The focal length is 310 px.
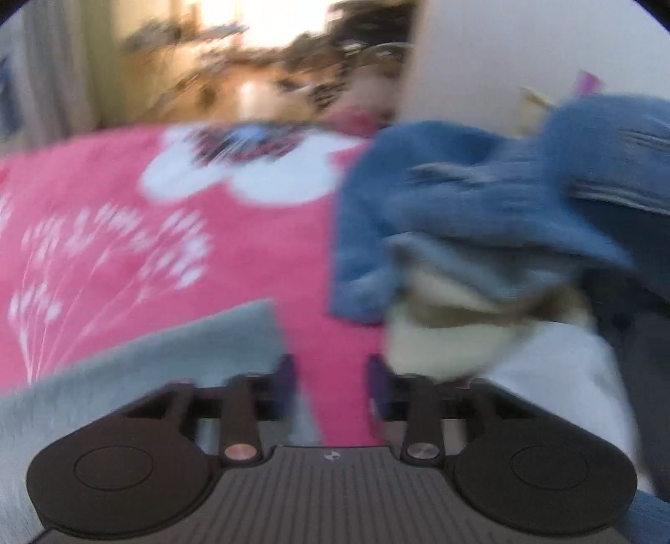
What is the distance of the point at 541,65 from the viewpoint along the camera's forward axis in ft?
2.146

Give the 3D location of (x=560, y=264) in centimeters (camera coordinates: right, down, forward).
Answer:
(9.3, -0.9, 10.4)

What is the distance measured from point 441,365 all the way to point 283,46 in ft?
9.385

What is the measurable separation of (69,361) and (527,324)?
244 millimetres

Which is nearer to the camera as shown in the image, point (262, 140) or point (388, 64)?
point (262, 140)

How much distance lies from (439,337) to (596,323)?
0.082 metres

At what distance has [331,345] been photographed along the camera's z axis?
163 mm

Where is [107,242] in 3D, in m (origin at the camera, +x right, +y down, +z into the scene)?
(-0.165, -0.032, 0.185)

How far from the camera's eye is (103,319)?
151mm

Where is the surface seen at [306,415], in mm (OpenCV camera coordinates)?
(-12, 60, 138)

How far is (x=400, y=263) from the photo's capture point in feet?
0.524

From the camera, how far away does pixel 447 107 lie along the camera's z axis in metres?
0.970

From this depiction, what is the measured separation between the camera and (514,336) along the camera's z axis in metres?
0.121

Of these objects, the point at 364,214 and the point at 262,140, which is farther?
the point at 262,140

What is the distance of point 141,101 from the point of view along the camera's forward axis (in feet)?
4.432

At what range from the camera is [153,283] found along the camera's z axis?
0.171 m

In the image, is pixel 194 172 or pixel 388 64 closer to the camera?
pixel 194 172

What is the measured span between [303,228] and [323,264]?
35 millimetres

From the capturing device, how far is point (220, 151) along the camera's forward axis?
0.852ft

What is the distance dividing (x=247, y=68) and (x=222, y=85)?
1.715 feet

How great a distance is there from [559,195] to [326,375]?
136mm

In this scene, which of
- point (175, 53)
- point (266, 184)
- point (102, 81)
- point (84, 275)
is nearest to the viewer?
point (84, 275)

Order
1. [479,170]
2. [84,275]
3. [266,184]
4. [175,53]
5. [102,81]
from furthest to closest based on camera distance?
[175,53]
[102,81]
[266,184]
[84,275]
[479,170]
